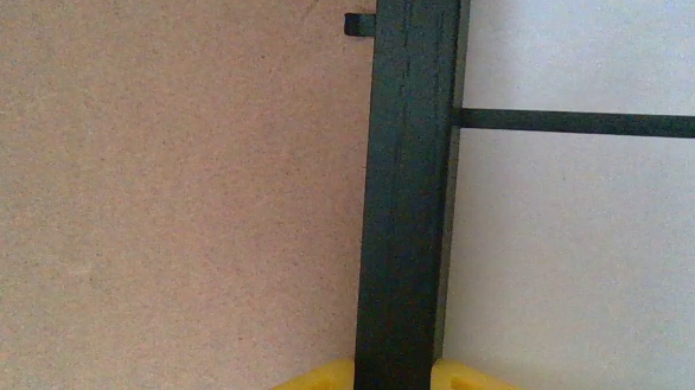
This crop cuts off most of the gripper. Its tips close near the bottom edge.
To get my fingers lined up with the board at pixel <178, 186>, which way and how far do I move sideways in centimeters? left 5.1
End effector frame, image vertical: up or down toward the board at pixel <178, 186>? up
